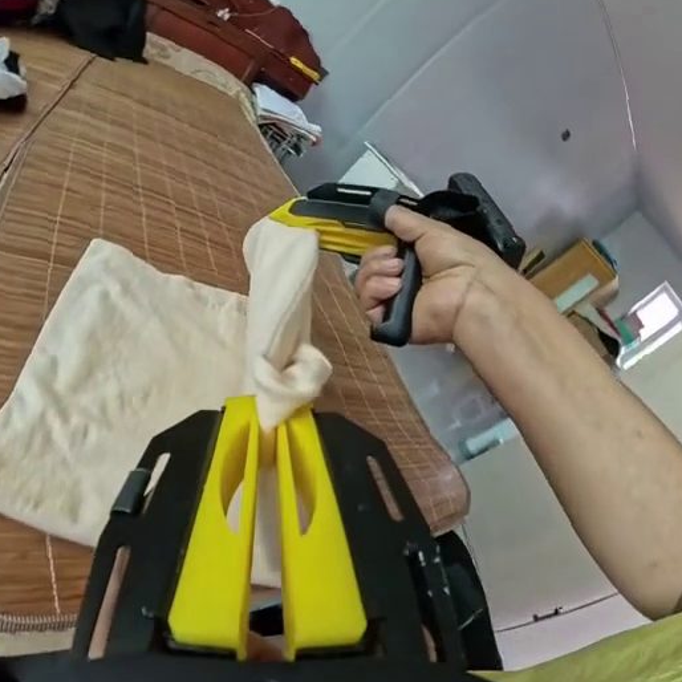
When the point at (x=507, y=199) and the point at (x=491, y=466) are compared by distance to the camera, the closer is the point at (x=491, y=466).
Of the point at (x=5, y=169) and the point at (x=94, y=458), the one with the larger depth is the point at (x=5, y=169).
The point at (x=94, y=275) lies at roughly 49 centimetres from the camera.
The point at (x=488, y=483) has a depth from the camera of 276 centimetres.
The z-distance from the camera to the point at (x=397, y=94) is 308 centimetres.
